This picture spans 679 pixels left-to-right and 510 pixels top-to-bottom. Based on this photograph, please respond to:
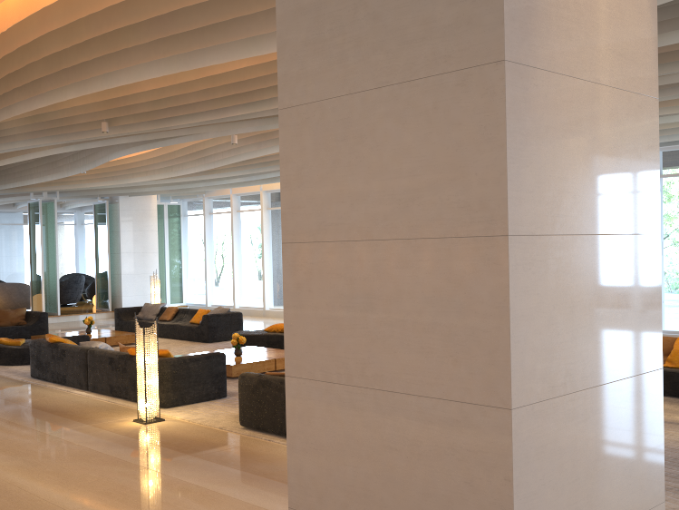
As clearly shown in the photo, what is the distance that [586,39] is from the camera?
10.8 feet

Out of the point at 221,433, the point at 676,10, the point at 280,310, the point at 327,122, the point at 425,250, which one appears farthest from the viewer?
the point at 280,310

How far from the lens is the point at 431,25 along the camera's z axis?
312 centimetres

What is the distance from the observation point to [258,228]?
22.7 meters

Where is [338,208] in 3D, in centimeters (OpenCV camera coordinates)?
(0, -20, 350)

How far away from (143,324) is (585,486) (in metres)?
15.5

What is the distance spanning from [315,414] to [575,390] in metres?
1.14

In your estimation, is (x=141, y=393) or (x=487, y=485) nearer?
(x=487, y=485)

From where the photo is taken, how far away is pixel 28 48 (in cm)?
792

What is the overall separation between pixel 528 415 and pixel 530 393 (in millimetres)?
80

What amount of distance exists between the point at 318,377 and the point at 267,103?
634cm

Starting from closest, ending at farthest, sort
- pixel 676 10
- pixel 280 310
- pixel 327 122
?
pixel 327 122, pixel 676 10, pixel 280 310

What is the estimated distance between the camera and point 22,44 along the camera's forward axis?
756 cm

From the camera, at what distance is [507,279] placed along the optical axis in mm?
2896

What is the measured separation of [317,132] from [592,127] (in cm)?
116

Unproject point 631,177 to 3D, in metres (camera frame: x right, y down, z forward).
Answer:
(1.28, -0.34, 3.56)

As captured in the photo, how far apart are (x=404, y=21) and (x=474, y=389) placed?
1466mm

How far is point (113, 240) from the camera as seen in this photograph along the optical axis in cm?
2328

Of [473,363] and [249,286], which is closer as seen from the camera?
[473,363]

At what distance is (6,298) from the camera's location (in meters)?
23.5

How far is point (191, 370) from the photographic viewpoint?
378 inches

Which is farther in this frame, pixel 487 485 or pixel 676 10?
pixel 676 10

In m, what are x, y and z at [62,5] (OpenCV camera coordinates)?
(-2.41, -2.16, 6.96)
